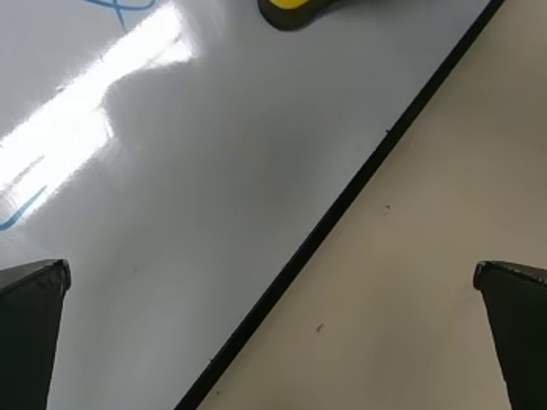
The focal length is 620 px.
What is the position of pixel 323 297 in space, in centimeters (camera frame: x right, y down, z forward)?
(1.4, 2.7, 18.2)

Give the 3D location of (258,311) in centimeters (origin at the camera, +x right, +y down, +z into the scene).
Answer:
(-0.4, 3.0, 17.2)

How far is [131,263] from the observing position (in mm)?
160

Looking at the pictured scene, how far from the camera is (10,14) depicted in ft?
0.532

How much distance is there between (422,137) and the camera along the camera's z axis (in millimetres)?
217

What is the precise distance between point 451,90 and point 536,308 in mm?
153

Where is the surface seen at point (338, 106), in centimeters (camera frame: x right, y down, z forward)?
(2.1, -3.2, 20.4)

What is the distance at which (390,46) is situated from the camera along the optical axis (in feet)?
0.721

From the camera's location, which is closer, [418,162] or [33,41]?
[33,41]

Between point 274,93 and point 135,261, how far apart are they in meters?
0.069

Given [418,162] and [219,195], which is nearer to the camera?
[219,195]

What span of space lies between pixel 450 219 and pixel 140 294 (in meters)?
0.099

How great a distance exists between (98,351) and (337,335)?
66 millimetres

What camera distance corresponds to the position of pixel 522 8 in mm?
253

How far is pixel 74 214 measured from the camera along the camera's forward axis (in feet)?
0.515

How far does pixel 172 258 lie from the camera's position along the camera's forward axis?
0.544ft

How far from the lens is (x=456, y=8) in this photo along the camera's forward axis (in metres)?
0.239

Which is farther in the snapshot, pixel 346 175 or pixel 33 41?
pixel 346 175

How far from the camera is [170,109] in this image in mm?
177

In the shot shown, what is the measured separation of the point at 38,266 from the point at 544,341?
0.076m

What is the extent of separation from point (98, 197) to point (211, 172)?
0.110 ft
